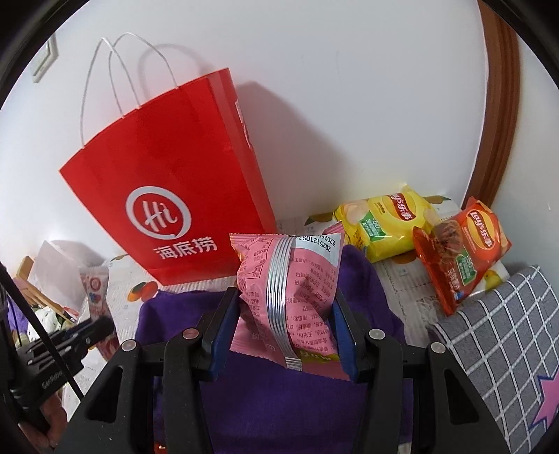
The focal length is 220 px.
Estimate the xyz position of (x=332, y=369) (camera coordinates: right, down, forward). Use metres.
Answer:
(0.026, 0.070, 0.097)

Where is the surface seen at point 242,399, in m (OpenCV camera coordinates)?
(-0.048, 0.185, 0.192)

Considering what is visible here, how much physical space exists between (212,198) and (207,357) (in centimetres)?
17.3

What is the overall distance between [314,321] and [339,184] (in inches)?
11.97

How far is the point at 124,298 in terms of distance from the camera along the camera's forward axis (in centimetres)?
33.4

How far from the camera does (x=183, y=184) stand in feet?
0.631

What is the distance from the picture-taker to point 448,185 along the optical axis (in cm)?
36.3

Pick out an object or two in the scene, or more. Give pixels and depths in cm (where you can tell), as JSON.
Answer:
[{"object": "yellow chip packet", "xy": [388, 217], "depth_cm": 28.5}, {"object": "orange chip packet", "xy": [461, 244], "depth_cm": 21.4}, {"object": "grey checked cloth", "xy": [507, 342]}]

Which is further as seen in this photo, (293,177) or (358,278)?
(293,177)

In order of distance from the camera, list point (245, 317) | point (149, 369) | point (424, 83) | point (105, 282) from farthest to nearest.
point (424, 83), point (105, 282), point (245, 317), point (149, 369)

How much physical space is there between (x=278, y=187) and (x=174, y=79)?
23.9cm

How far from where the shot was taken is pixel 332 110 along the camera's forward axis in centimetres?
26.2

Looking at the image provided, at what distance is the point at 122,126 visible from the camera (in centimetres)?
13.4

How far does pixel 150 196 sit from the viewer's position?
19.5cm

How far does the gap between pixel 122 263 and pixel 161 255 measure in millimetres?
255

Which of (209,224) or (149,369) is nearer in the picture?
(149,369)

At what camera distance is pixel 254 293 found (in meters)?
0.100

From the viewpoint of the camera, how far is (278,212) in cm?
38.7
